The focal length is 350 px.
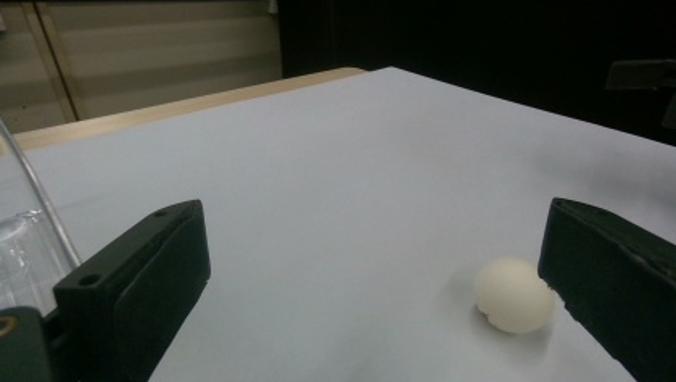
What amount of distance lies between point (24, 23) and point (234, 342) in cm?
144.6

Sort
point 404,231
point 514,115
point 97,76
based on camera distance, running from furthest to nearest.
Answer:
point 97,76 > point 514,115 > point 404,231

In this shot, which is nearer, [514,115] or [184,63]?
[514,115]

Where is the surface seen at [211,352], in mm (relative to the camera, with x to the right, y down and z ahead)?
(-63, 81, 174)

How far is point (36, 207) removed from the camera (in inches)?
9.99

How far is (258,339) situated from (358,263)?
80mm

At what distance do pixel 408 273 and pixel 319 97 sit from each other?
32.6cm

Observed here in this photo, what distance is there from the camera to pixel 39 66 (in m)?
1.162

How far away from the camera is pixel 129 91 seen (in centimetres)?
139.0

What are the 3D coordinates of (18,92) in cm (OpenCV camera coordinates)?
(-105.4, -32.4, 114.6)

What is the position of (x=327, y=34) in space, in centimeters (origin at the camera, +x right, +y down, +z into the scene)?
(-4.0, -59.3, 132.2)

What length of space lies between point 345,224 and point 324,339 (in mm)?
97

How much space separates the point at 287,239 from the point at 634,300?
0.674 feet

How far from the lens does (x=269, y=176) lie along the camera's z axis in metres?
0.313

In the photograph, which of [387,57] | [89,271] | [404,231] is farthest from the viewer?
[387,57]

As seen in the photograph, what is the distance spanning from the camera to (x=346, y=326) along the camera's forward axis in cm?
19.3

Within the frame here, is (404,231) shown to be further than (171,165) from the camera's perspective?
No

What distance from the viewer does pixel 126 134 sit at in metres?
0.359

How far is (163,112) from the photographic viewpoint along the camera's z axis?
464mm

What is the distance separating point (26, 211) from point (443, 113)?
17.51 inches

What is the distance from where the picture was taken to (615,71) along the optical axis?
0.301 metres

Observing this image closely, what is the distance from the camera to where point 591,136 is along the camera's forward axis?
1.460 ft
